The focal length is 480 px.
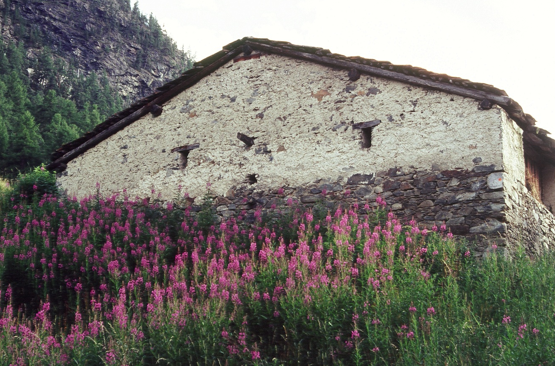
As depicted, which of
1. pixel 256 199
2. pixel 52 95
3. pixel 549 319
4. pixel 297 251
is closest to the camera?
pixel 549 319

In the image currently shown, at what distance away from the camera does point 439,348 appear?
4211 millimetres

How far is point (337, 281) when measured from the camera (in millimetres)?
4851

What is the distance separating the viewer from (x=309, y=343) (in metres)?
4.52

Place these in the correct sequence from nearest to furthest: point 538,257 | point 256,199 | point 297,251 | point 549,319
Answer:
1. point 549,319
2. point 297,251
3. point 538,257
4. point 256,199

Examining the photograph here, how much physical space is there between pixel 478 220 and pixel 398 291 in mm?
3265

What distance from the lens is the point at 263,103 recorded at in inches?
403

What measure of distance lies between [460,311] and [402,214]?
141 inches

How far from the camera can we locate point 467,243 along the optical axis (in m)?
7.49

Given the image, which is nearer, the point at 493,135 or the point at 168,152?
the point at 493,135

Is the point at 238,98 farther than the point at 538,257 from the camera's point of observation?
Yes

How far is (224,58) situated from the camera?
35.7 ft

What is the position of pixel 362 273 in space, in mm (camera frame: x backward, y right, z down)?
(-5193, 927, 988)

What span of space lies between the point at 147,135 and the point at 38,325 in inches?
255

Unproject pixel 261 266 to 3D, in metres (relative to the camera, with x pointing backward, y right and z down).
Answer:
(-5.47, -0.18, 0.96)

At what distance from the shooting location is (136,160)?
11.3 m

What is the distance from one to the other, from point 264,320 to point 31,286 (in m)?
3.79

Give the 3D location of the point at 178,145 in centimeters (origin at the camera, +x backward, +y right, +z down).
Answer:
(-1090, -223, -84)

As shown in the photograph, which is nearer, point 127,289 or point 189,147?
point 127,289

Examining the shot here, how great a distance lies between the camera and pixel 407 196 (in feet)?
27.2

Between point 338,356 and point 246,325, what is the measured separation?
0.93 meters

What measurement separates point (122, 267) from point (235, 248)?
1.57 meters

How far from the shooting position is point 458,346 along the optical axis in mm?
4158
